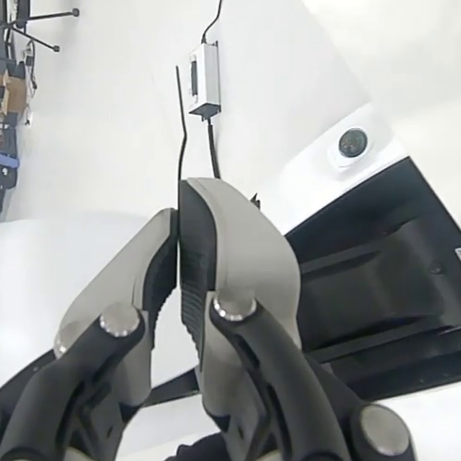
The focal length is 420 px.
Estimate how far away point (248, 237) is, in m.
0.101
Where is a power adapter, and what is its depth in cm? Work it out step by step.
Pixel: (202, 78)
Opposite edges: (205, 42), (205, 120)
Span in the image = 120 − 42 = 78 px
Real span ≈ 29.3 cm
Depth = focal length × real span / span in the image = 420 × 29.3 / 78 = 157.8 cm
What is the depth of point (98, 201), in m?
2.625
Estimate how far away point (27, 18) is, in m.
3.296
